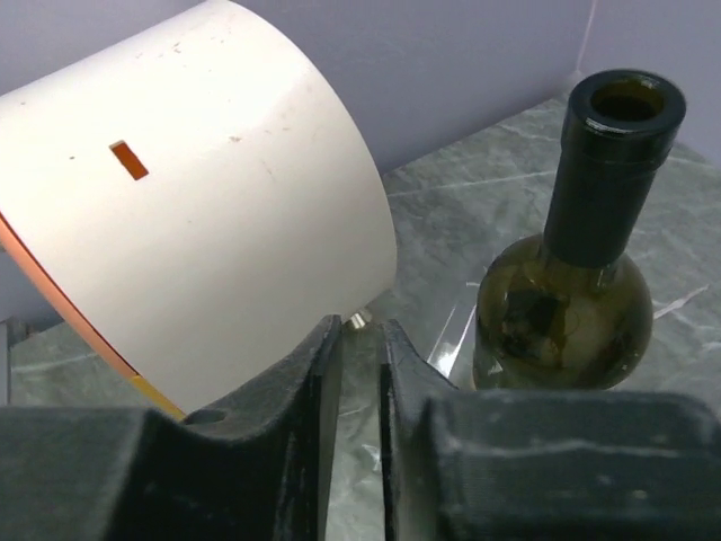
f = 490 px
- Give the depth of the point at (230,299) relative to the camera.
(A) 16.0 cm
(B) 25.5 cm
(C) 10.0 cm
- B
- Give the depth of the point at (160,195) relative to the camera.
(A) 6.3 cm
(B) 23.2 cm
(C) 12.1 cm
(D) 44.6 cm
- B
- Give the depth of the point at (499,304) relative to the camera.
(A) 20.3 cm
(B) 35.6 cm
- A
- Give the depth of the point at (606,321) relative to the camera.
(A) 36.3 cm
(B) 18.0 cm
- B
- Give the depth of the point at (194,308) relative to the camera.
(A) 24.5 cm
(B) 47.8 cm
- A
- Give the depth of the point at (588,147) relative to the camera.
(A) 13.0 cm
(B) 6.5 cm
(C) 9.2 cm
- A
